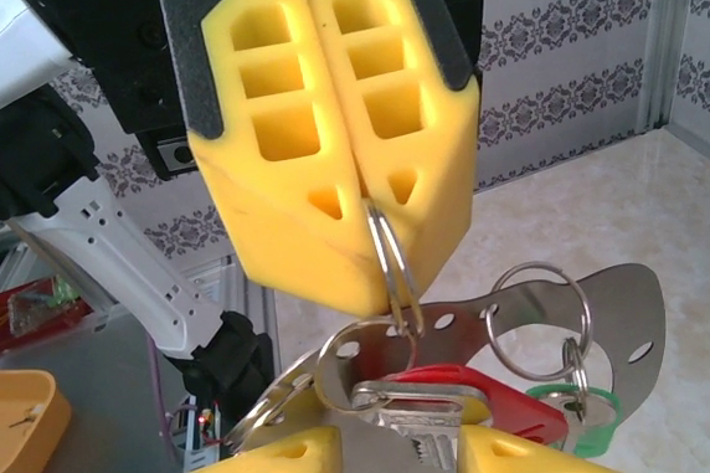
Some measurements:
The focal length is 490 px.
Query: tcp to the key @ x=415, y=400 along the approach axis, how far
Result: 0.009 metres
